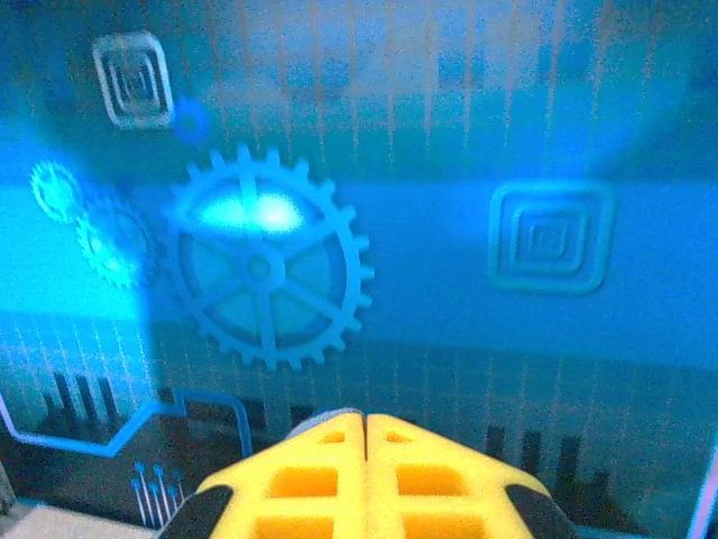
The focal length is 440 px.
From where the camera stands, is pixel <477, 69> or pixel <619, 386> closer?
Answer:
pixel <477, 69>
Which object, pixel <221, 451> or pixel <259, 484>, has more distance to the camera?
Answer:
pixel <221, 451>
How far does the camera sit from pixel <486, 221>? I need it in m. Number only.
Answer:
0.453
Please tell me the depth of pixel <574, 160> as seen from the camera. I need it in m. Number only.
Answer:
0.412
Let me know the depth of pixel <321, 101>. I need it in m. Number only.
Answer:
0.453
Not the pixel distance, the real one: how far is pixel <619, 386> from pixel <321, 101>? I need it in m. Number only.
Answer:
0.443
